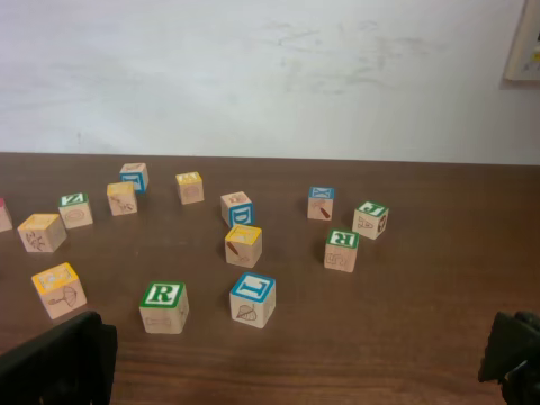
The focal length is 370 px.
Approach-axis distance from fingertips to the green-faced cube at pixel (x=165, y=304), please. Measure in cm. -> 16.0
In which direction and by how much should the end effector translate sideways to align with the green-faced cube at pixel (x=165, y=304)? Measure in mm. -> left: 96
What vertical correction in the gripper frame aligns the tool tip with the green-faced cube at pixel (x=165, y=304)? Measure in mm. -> down: 126
